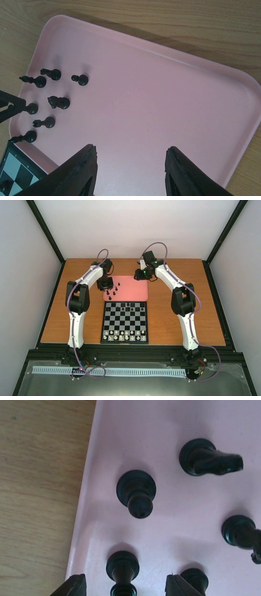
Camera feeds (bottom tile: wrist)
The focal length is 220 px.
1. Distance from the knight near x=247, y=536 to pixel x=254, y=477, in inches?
about 1.2 inches
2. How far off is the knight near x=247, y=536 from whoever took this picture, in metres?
about 0.106 metres
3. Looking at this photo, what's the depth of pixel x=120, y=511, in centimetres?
about 11.6 centimetres
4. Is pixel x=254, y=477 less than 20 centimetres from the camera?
yes
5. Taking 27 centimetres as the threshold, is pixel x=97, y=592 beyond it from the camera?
no
